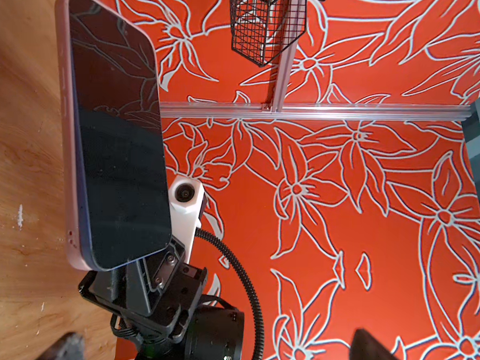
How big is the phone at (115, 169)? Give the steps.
Physical span ~ 14.8 cm
Edges: (108, 8), (120, 266)
Span in the image = sqrt((120 - 108)**2 + (266 - 8)**2) = 258 px
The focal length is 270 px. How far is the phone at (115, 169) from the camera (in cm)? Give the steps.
Distance = focal length * physical span / span in the image = 270 * 14.8 / 258 = 15.5 cm
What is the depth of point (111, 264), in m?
0.153
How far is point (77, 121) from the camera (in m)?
0.144
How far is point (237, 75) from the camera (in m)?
0.749
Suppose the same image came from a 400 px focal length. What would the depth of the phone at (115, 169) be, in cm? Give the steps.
Distance = focal length * physical span / span in the image = 400 * 14.8 / 258 = 22.9 cm
